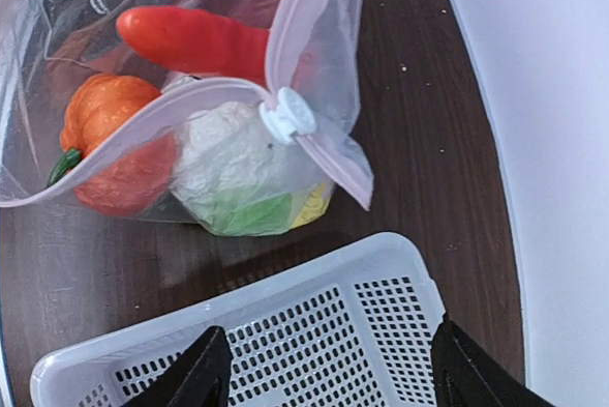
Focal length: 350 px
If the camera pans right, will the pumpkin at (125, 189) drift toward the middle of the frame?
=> no
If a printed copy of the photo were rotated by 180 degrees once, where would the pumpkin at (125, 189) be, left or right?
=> right
